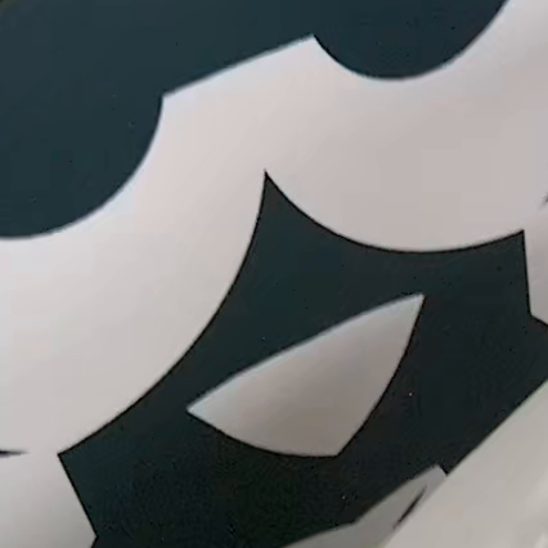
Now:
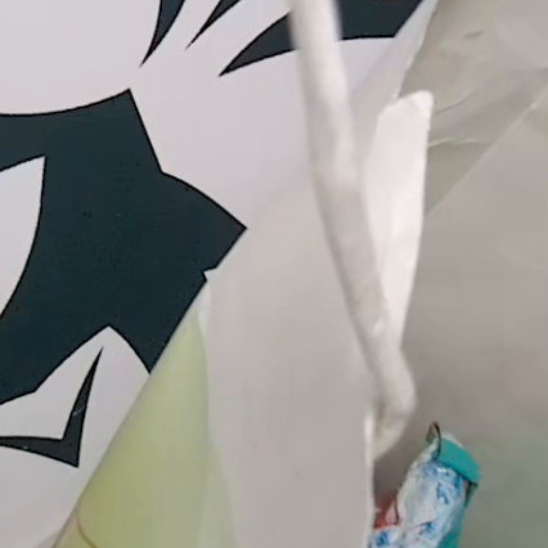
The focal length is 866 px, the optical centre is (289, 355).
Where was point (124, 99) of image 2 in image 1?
[515, 240]
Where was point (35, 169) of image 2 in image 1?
[412, 306]
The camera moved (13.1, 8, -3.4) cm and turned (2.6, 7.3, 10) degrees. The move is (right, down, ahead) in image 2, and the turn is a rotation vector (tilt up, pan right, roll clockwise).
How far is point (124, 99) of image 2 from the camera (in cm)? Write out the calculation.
In image 1: (515, 240)
Lens distortion: small, but non-square pixels can throw off triangulation
Estimated depth ~ 45.1 cm
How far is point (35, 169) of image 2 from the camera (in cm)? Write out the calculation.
In image 1: (412, 306)
Lens distortion: small, but non-square pixels can throw off triangulation
Estimated depth ~ 43.6 cm
